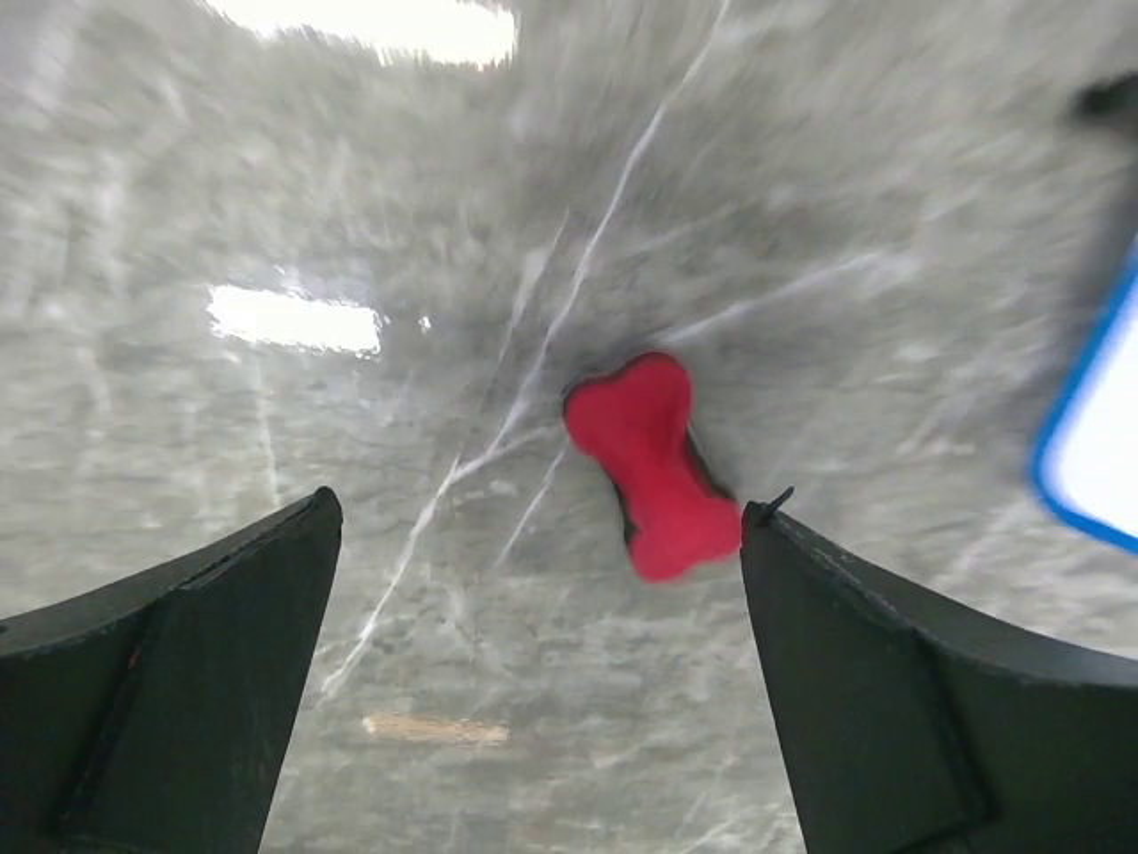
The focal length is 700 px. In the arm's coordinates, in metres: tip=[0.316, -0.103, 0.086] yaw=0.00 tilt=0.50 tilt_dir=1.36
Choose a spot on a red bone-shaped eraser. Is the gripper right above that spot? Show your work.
Red bone-shaped eraser: pixel (626, 417)
Where the gripper would land: (523, 399)
Gap right in the picture: about 0.028 m
Gap up in the picture: about 0.002 m
Picture right, in the arm's axes = (cos(yaw), sin(yaw)) = (cos(0.00), sin(0.00)) = (1.000, 0.000)
Picture up, in the arm's axes = (-sin(yaw), cos(yaw)) = (0.000, 1.000)
Move = gap right * picture right + gap up * picture up = 0.028 * (1.000, 0.000) + 0.002 * (0.000, 1.000) = (0.028, 0.002) m
New position = tip + move = (0.316, -0.103) + (0.028, 0.002) = (0.344, -0.101) m
Distance to move = sqrt(0.028^2 + 0.002^2) = 0.028 m
Lined up (within 0.02 m)? 0.028 >= 0.02, so no
